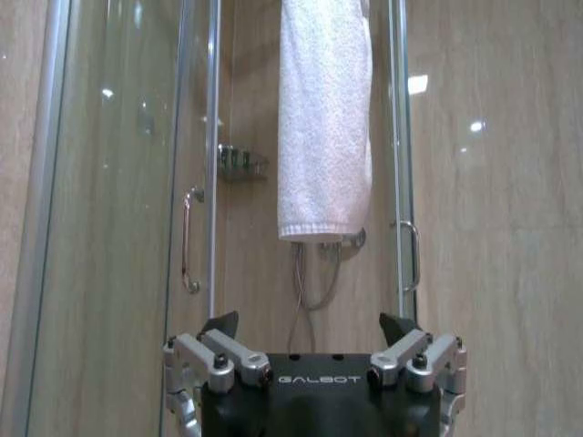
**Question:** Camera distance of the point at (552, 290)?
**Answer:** Approx. 39.2 inches

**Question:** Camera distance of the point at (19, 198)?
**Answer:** Approx. 25.1 inches

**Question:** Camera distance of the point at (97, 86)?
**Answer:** Approx. 26.8 inches

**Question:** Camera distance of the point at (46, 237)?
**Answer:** Approx. 25.6 inches

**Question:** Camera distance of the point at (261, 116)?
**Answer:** Approx. 57.8 inches

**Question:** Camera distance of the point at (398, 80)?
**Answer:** Approx. 33.9 inches

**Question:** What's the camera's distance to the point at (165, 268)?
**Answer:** Approx. 21.6 inches

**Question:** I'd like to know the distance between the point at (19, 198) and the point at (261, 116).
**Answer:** Approx. 39.5 inches

